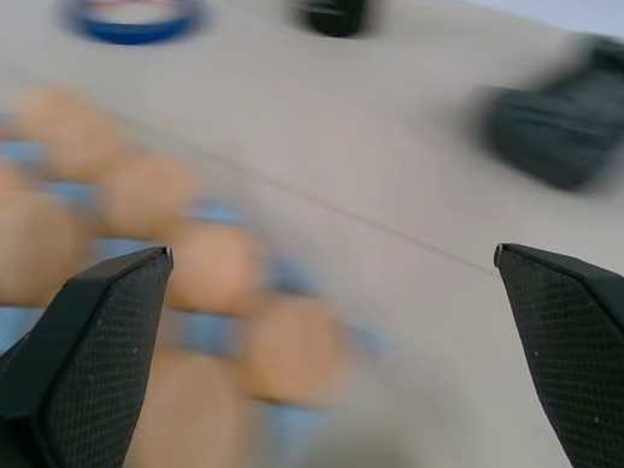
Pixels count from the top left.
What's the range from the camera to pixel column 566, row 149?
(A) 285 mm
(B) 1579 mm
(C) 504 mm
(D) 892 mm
A
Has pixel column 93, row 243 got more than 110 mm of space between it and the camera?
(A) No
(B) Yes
B
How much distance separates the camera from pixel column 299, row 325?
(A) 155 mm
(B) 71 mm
A
